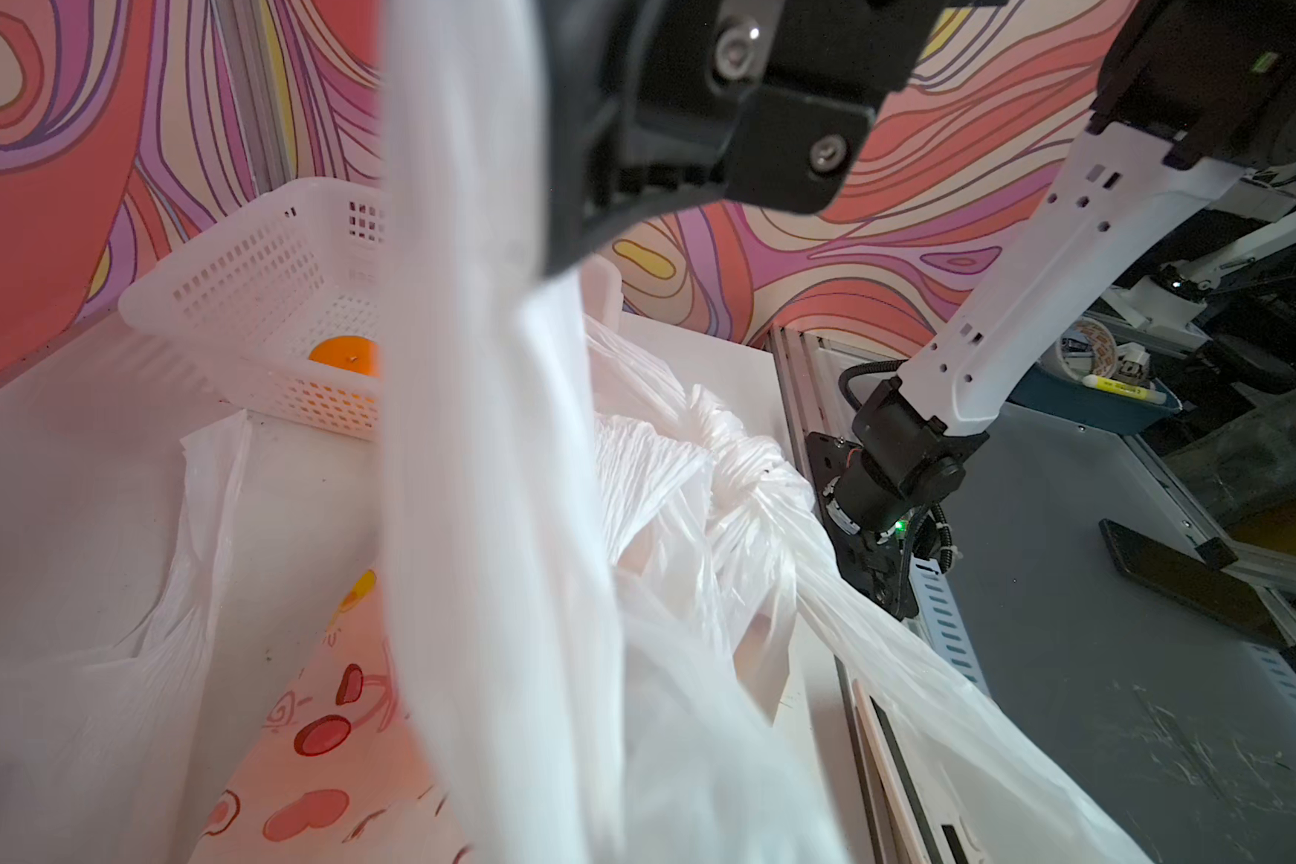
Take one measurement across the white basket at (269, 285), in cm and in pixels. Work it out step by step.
Actual size ≈ 18.5 cm
Opposite edges: (247, 407), (253, 200)
Size in pixels = √((253 - 247)² + (407 - 200)²) = 207 px
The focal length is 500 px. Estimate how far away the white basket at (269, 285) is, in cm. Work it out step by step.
Distance = focal length × actual size / size in pixels = 500 × 18.5 / 207 = 44.7 cm
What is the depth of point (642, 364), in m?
0.270
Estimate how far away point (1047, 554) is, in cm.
52.8
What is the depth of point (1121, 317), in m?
0.957
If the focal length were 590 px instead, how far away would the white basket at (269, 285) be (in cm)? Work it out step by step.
Distance = focal length × actual size / size in pixels = 590 × 18.5 / 207 = 52.7 cm
